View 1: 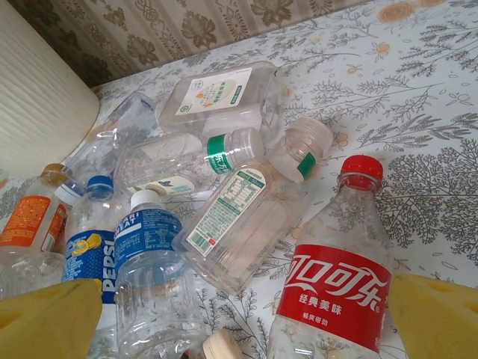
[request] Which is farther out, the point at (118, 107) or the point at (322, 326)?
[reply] The point at (118, 107) is the farther one.
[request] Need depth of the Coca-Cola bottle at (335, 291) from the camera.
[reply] Looks like 0.16 m.
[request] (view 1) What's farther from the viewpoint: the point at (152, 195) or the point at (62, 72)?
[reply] The point at (62, 72) is more distant.
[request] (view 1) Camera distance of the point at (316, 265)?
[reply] 0.17 m or so.
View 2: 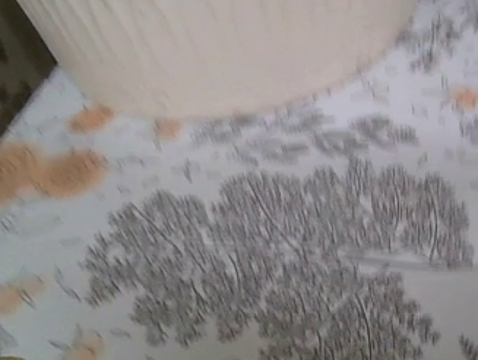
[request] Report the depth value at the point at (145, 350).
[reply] Close to 0.21 m.
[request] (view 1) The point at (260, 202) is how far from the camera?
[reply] Maybe 0.22 m.
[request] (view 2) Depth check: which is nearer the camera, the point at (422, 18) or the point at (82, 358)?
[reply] That's the point at (82, 358).
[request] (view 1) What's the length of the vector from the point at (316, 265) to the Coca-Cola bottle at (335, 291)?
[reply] It's about 0.02 m.
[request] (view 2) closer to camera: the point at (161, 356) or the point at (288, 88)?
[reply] The point at (161, 356) is in front.
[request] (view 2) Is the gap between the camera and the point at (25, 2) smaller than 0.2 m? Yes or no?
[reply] no
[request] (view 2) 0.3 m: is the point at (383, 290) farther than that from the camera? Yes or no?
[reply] no
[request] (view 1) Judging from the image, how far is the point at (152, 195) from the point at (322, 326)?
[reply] Approximately 0.21 m.
